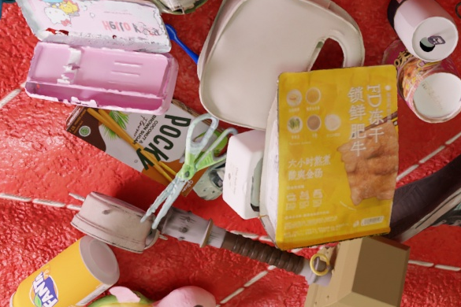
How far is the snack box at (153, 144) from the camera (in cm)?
94.4
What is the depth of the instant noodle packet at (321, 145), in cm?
91.1
